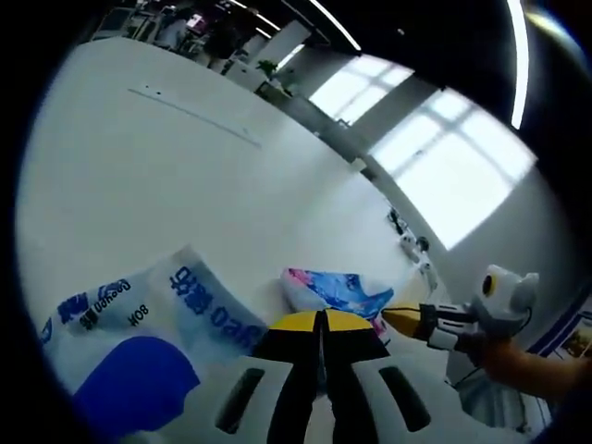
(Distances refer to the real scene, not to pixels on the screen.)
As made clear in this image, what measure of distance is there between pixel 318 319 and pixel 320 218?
0.235 metres

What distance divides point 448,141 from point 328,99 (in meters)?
2.412

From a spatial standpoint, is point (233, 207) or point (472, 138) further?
point (472, 138)

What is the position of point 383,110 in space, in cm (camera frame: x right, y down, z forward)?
(104.0, -177.4, 248.6)

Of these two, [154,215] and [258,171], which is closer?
[154,215]

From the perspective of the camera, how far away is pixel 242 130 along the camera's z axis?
33.0 centimetres

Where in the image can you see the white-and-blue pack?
(138, 342)

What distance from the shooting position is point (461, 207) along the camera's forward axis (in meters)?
1.695

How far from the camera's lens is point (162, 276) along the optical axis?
0.084 m

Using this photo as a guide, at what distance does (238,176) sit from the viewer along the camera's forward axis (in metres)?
0.227

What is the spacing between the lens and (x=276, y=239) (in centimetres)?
20.6

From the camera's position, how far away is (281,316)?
0.144m

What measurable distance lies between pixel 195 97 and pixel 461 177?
7.907ft

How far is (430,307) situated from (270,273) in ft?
0.640

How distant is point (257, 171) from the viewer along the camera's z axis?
271mm

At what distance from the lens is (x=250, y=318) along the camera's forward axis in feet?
0.318

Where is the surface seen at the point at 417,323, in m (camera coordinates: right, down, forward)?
(0.111, 0.104, 0.173)

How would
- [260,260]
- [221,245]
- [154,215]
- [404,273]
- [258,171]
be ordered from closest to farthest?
1. [154,215]
2. [221,245]
3. [260,260]
4. [258,171]
5. [404,273]
